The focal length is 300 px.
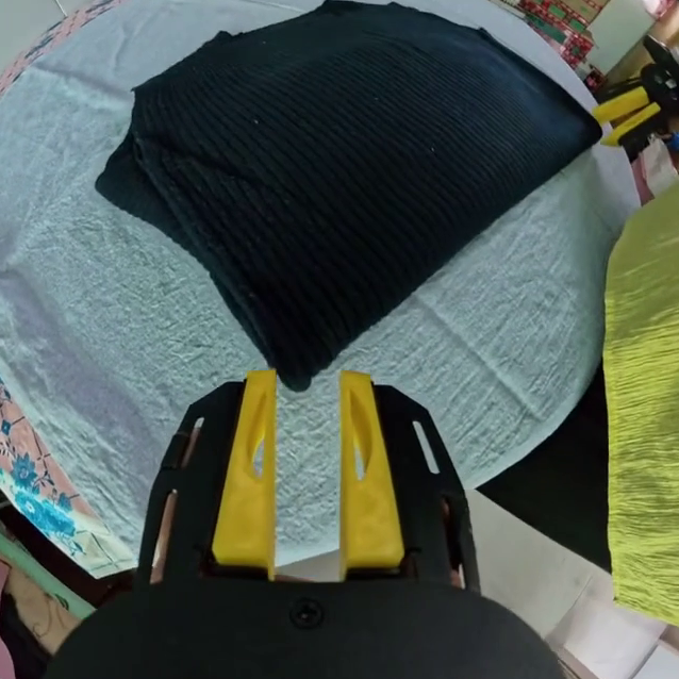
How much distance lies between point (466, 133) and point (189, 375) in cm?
31.0

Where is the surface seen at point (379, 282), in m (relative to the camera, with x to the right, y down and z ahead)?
(0.027, -0.038, 0.200)

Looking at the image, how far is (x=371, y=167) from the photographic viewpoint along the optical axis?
0.689ft

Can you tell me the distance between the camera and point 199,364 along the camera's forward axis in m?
0.196

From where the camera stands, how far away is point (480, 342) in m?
0.226

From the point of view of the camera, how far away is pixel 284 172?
199mm

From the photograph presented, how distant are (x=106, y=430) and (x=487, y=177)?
36.2cm

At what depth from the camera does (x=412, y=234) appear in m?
0.207

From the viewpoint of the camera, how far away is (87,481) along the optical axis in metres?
0.156

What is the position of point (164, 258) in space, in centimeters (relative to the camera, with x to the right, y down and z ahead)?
(-13.2, -6.7, 20.5)

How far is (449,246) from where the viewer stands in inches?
8.56

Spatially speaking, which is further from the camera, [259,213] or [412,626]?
[259,213]

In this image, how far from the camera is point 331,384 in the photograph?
0.677 feet

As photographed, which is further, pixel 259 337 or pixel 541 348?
pixel 541 348

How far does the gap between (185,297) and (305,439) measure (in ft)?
0.441

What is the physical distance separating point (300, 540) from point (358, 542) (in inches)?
6.28

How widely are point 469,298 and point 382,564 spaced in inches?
8.47

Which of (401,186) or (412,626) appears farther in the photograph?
(401,186)

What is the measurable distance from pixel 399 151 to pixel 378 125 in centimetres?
3.2

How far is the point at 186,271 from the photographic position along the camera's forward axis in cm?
20.6

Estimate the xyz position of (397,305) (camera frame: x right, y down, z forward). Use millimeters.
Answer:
(41, -24, 213)
